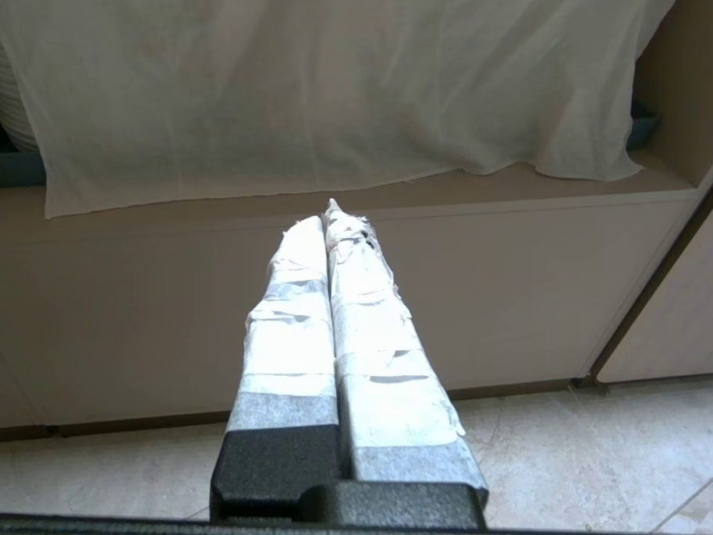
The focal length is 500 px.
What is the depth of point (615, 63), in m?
0.519
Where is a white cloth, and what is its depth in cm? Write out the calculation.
Location: (221, 85)
Edges: (22, 95), (630, 95)
Span in the image = 630 - 22 = 608 px
Physical span ≈ 64.5 cm
Distance from the camera = focal length × physical span / span in the image = 500 × 64.5 / 608 = 53.0 cm
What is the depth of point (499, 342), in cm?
70.8
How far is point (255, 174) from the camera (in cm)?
56.3
